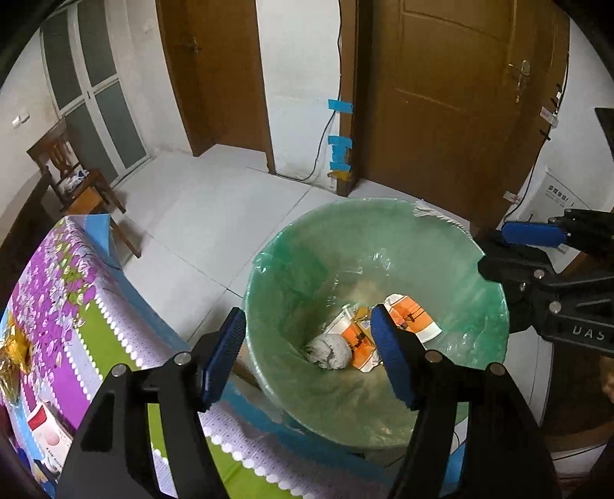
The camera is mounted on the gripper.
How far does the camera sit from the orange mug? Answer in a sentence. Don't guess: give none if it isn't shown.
none
How far off is the spot at (314, 54) from whoever took this picture? Answer in a sentence.
From where the picture was taken, the spot at (314, 54) is about 30.2 inches away.
Tell me which of the spot at (169, 223) and the green-lined bin at pixel (453, 246) sits nearer to the lens. Answer in a sentence. Don't guess: give none if it isn't shown.
Between the spot at (169, 223) and the green-lined bin at pixel (453, 246), the lens is nearest to the green-lined bin at pixel (453, 246).
